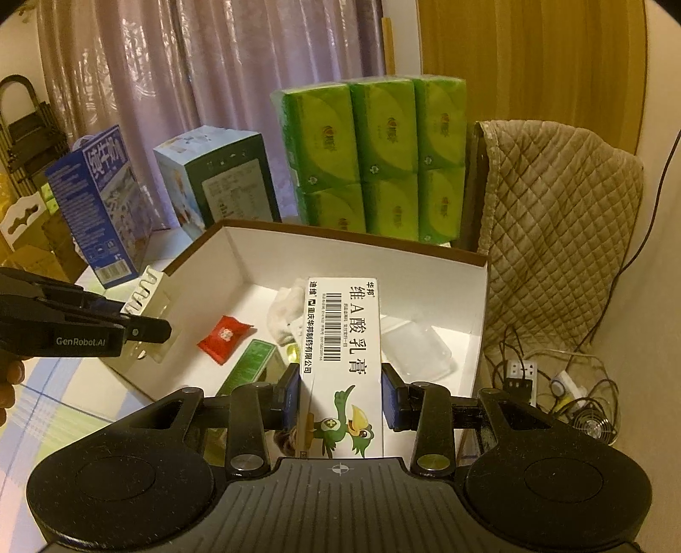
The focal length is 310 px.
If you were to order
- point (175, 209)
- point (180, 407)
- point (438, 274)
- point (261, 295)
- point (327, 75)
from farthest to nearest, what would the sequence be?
point (327, 75)
point (175, 209)
point (261, 295)
point (438, 274)
point (180, 407)

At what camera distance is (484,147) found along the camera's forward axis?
446mm

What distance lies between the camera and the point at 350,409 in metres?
0.111

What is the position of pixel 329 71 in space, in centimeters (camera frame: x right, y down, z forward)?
(-4.3, -90.8, 106.8)

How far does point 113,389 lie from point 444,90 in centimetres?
61.8

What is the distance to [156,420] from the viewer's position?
7.1 cm

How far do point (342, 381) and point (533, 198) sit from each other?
0.549 m

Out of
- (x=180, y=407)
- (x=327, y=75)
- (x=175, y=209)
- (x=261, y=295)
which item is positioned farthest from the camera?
(x=327, y=75)

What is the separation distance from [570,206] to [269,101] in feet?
4.010

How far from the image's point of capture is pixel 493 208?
503mm

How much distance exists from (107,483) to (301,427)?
75 mm

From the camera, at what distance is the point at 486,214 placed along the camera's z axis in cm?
51.6

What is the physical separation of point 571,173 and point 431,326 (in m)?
0.417

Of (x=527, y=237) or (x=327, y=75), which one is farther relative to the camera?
(x=327, y=75)

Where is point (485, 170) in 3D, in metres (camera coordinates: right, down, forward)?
(0.245, -0.209, 0.467)

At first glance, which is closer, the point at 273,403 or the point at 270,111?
the point at 273,403

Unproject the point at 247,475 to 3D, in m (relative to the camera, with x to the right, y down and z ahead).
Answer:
(-0.018, 0.036, 0.054)

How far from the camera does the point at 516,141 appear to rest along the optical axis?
0.430 meters

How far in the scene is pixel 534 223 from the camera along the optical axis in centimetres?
50.5

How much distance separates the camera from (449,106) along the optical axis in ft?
1.182

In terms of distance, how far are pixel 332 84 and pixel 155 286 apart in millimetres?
317

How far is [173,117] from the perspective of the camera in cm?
117.5

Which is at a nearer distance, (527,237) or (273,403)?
(273,403)
